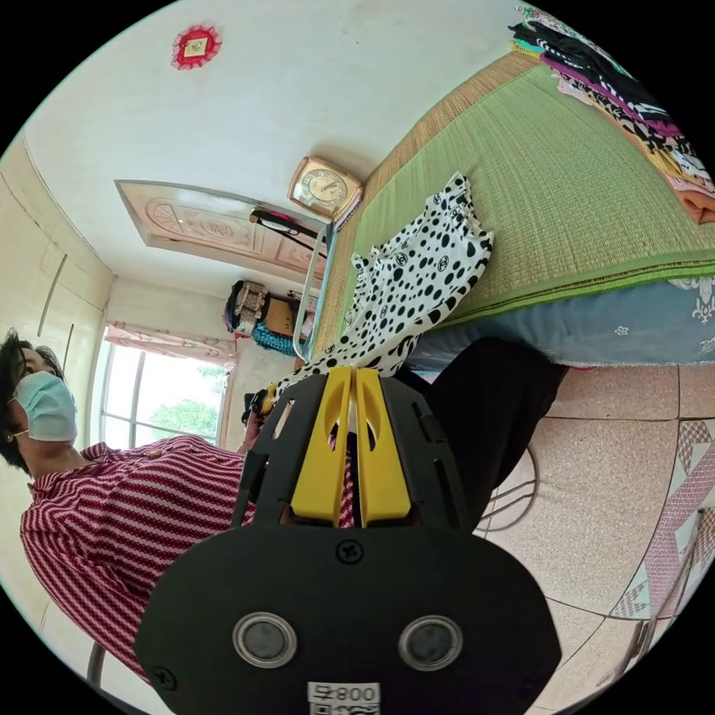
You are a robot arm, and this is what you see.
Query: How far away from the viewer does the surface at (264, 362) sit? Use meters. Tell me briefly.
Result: Depth: 3.28 m.
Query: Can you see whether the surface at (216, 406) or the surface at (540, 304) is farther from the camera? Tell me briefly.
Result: The surface at (216, 406) is the farther one.
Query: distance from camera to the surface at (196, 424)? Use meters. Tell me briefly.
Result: Looks like 2.94 m.
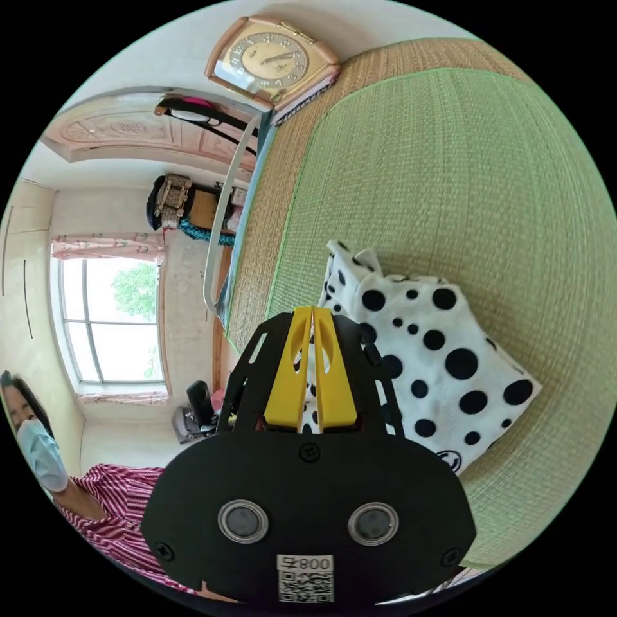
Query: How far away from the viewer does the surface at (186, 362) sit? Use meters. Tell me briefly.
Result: Depth: 2.81 m.
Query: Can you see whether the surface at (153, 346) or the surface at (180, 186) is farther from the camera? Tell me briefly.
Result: The surface at (153, 346) is the farther one.
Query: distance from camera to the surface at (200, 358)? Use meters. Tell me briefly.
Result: Looks like 2.97 m.
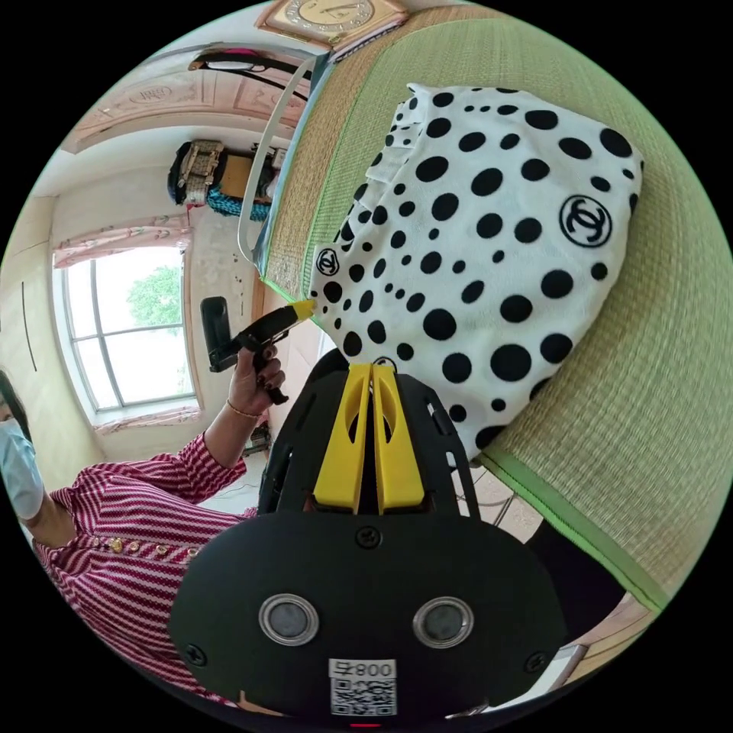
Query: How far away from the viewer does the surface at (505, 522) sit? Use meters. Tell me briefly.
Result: Depth: 0.71 m.
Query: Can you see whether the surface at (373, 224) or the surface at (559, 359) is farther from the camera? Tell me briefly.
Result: The surface at (373, 224) is the farther one.
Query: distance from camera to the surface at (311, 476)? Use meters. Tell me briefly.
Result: Looks like 0.06 m.
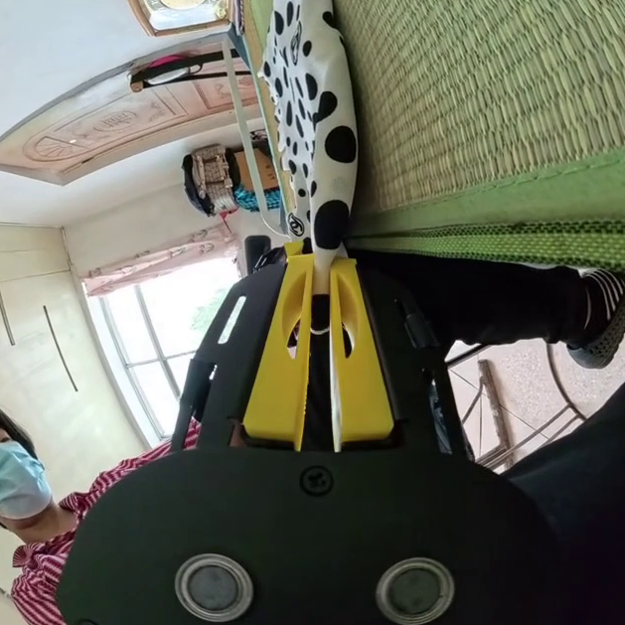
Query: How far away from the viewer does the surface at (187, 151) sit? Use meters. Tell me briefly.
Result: Depth: 2.09 m.
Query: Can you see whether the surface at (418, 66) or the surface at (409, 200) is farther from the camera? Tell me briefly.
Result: The surface at (409, 200) is the farther one.
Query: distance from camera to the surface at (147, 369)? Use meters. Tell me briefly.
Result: Looks like 3.69 m.
